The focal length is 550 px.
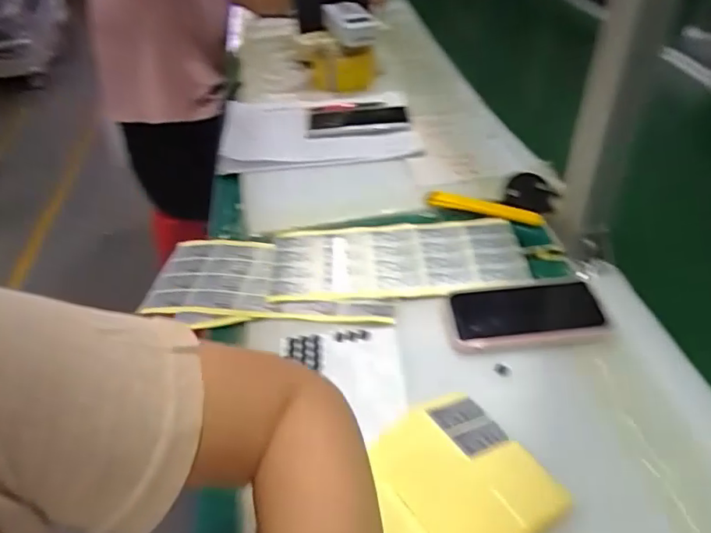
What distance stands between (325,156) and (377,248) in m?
0.222

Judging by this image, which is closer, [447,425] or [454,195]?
[447,425]

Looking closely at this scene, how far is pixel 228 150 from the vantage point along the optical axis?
79.4cm

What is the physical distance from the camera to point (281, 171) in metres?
0.775

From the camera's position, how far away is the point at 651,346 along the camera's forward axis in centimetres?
47.8

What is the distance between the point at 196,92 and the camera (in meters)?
1.146

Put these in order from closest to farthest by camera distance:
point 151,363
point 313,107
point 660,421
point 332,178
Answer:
point 151,363
point 660,421
point 332,178
point 313,107

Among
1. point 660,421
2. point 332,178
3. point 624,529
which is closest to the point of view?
point 624,529

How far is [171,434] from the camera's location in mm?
245

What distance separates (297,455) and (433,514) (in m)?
0.140

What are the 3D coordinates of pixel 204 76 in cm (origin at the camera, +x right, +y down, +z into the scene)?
(-31.7, -39.9, 116.4)

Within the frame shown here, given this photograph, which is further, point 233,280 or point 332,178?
point 332,178

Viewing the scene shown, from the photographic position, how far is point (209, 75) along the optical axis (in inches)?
45.72

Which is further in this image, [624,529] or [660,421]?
[660,421]

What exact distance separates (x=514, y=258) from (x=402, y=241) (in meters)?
0.127

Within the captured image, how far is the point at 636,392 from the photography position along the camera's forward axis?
1.479 ft

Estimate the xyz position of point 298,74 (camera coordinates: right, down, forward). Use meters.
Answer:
(-0.115, -0.387, 1.116)

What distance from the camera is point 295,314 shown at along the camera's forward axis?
565 mm

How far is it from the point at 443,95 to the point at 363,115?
0.672ft

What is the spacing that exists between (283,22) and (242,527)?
1.205 m

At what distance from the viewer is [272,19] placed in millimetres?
1344

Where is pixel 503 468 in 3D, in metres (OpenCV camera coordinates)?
(0.108, 0.147, 0.403)

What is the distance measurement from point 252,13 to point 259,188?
0.798 metres
